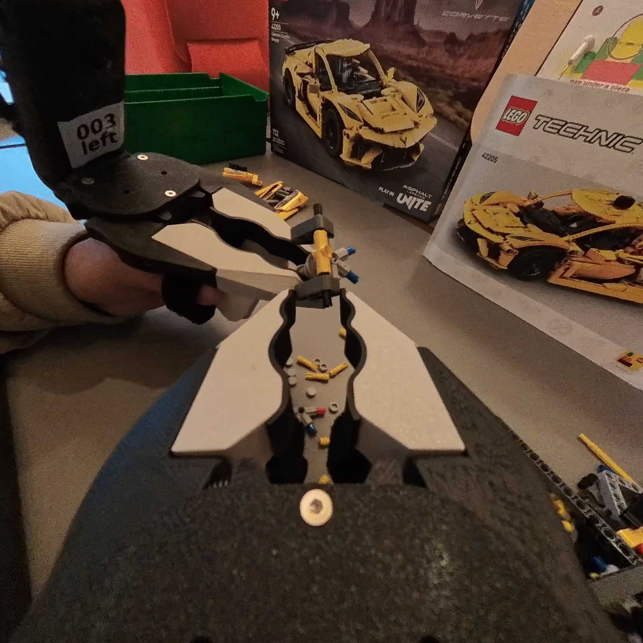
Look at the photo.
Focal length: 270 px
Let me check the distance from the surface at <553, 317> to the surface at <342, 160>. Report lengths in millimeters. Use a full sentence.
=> A straight line from the surface at <553, 317> to the surface at <342, 160> would be 397mm long.
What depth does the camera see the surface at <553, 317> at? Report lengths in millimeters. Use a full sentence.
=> Relative to the camera, the surface at <553, 317> sits at a depth of 287mm.
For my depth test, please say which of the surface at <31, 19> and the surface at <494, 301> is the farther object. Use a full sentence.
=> Of the surface at <31, 19> and the surface at <494, 301>, the more remote from the camera is the surface at <494, 301>.
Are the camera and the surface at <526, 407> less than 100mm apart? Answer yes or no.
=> No.
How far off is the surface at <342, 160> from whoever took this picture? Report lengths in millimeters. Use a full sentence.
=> Looking through the camera, the surface at <342, 160> is about 476mm away.
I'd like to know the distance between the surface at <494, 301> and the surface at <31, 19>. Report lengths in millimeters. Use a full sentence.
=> The distance of the surface at <494, 301> from the surface at <31, 19> is about 395mm.
